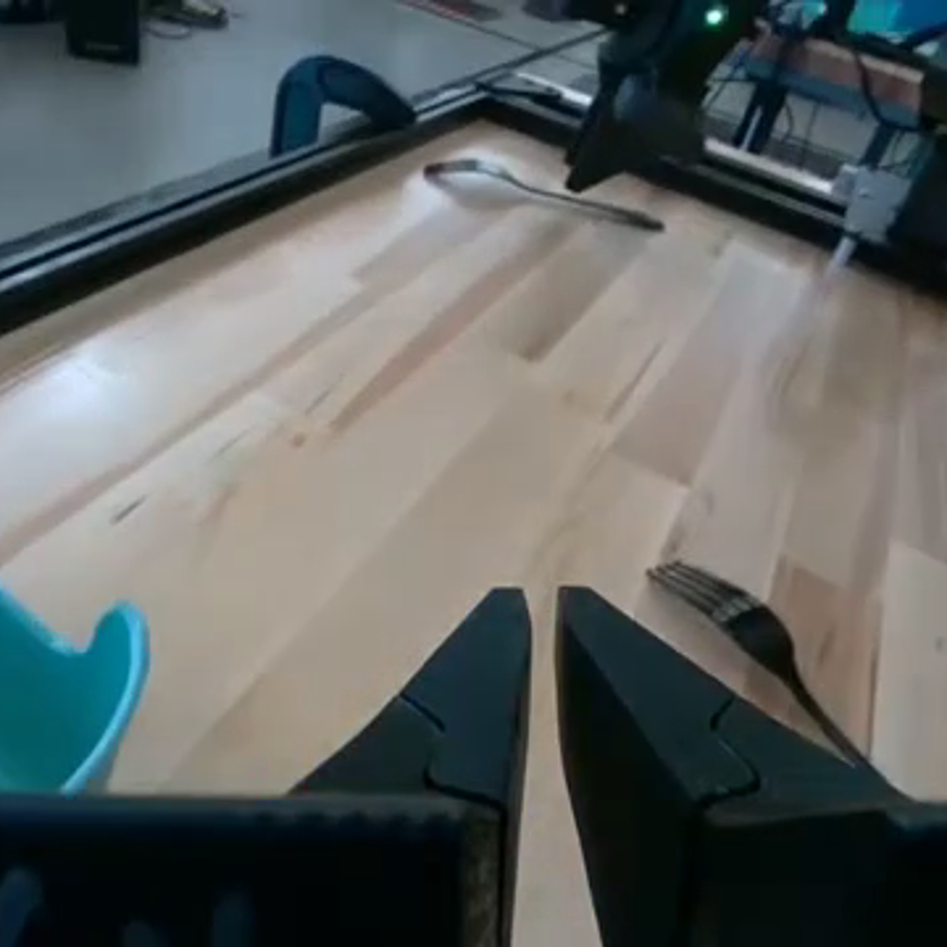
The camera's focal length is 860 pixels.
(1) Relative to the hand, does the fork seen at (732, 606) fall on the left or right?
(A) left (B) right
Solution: B
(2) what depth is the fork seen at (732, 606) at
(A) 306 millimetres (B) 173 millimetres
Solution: A
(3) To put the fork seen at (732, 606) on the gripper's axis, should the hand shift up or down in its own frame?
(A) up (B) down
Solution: B
